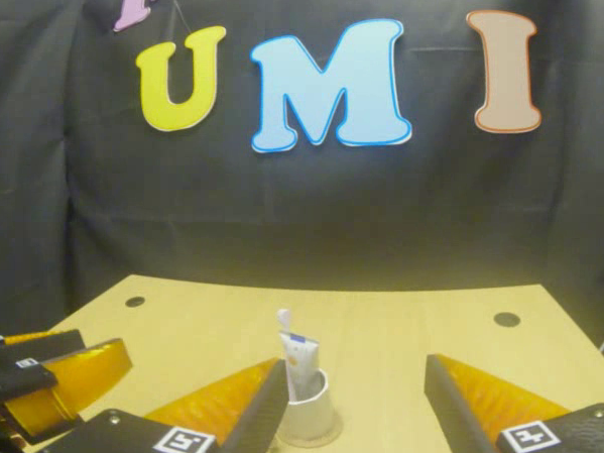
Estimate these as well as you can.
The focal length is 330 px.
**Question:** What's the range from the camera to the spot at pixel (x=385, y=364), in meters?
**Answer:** 0.457 m.

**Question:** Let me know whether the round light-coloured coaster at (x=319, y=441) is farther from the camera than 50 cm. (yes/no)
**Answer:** No.

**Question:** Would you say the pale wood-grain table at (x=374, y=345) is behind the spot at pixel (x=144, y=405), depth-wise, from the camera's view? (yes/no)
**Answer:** Yes.

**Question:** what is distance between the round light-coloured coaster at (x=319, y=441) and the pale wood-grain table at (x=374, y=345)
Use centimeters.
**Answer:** 23.5 cm.

